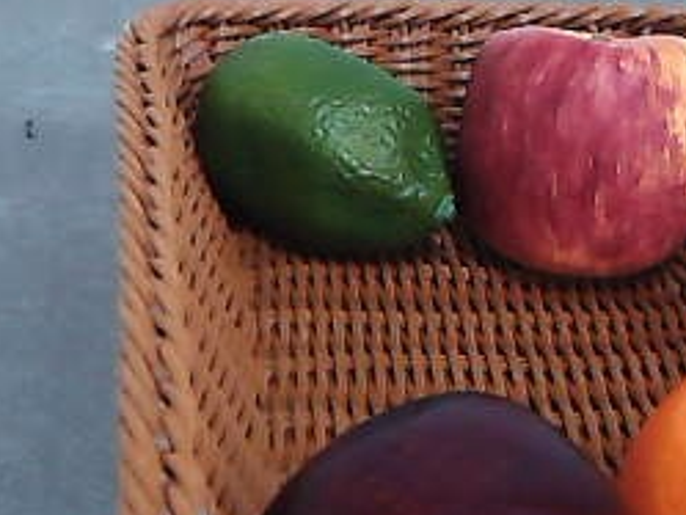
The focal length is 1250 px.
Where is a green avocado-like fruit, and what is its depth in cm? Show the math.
Location: (318, 144)
Edges: (204, 92), (453, 216)
Span in the image = √((453 − 204)² + (216 − 92)²) = 278 px
Actual span ≈ 8.1 cm
Depth = focal length × actual span / span in the image = 1250 × 8.1 / 278 = 36.4 cm
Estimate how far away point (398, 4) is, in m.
0.411
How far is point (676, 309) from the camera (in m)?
0.362
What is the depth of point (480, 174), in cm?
35.3
